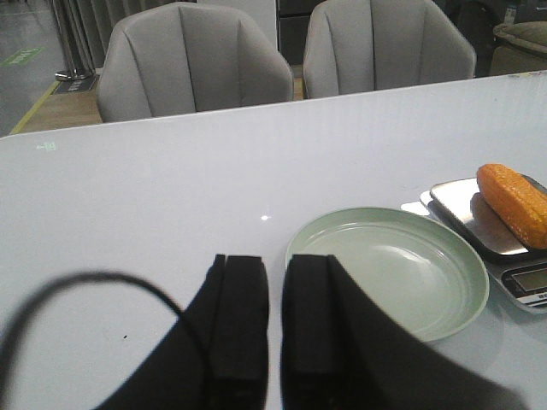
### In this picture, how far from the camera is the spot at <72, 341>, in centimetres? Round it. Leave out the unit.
40

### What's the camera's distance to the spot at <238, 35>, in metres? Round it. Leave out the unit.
1.11

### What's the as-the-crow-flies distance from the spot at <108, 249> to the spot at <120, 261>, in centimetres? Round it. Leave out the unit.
3

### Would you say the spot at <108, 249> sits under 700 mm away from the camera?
yes

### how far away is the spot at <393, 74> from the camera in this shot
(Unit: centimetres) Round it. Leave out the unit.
124

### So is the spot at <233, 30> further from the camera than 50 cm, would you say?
yes

